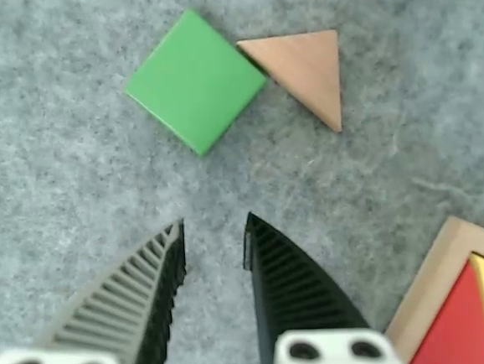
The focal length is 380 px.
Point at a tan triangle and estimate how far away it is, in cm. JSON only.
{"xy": [302, 61], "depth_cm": 13.0}
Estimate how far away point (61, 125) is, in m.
0.136
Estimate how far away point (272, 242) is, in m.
0.114
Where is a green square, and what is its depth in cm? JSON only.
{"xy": [196, 82], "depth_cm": 12.7}
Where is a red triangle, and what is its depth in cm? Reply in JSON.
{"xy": [455, 353], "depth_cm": 15.6}
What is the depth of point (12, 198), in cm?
14.0
